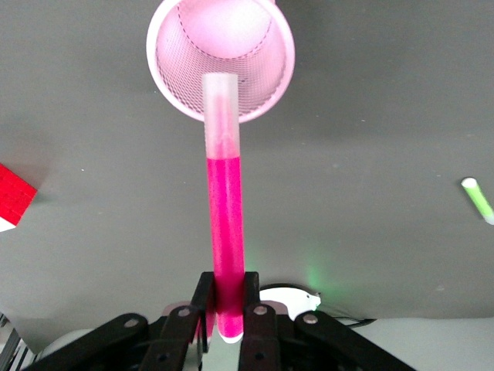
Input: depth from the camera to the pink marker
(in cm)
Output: 12.2 cm or so.
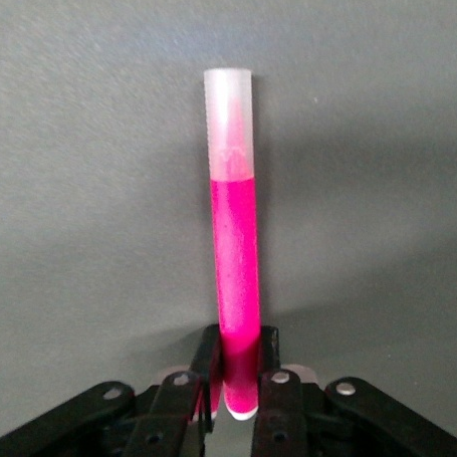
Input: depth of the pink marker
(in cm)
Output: 12.0 cm or so.
